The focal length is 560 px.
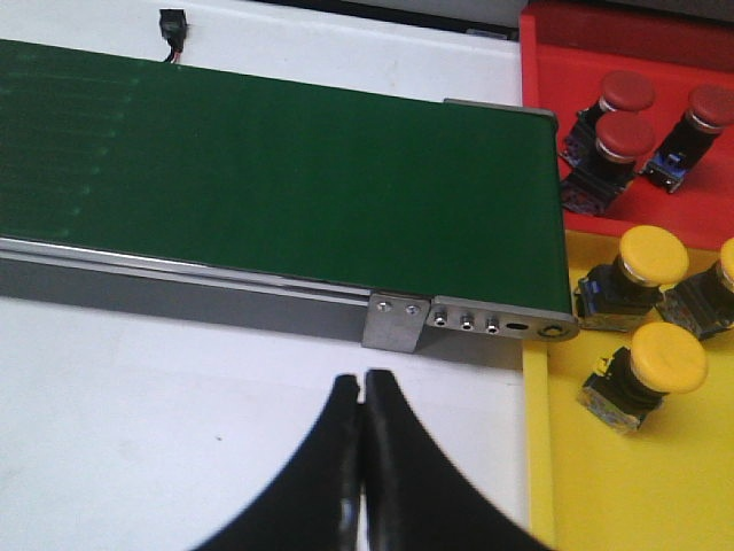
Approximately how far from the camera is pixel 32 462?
30.7cm

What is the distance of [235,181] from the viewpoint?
0.328 m

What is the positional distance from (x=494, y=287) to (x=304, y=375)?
12.6 centimetres

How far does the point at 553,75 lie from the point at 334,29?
0.202m

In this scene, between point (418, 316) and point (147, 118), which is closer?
point (418, 316)

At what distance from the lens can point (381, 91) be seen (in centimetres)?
48.1

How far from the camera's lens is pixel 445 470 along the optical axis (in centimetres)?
7.8

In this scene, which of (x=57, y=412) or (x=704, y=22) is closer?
(x=57, y=412)

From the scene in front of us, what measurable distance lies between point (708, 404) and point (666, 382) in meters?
0.103

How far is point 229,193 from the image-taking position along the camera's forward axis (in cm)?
32.3

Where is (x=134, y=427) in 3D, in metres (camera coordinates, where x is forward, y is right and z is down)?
(0.320, -0.128, 0.093)

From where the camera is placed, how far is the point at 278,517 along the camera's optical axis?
67 millimetres

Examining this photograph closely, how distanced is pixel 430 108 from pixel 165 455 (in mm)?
264

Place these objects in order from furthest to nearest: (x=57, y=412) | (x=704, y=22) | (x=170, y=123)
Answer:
(x=704, y=22)
(x=170, y=123)
(x=57, y=412)

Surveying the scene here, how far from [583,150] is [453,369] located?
0.659 ft

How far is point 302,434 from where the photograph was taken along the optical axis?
32.5 centimetres

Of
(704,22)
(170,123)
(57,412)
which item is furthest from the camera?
(704,22)

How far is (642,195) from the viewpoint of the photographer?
17.34 inches

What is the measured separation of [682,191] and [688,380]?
222 millimetres

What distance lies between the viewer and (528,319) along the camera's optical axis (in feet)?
0.981

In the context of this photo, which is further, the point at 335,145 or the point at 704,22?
the point at 704,22

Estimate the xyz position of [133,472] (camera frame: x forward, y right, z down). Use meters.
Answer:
(0.308, -0.124, 0.114)

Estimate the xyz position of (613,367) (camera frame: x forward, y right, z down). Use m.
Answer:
(0.313, 0.137, 0.058)
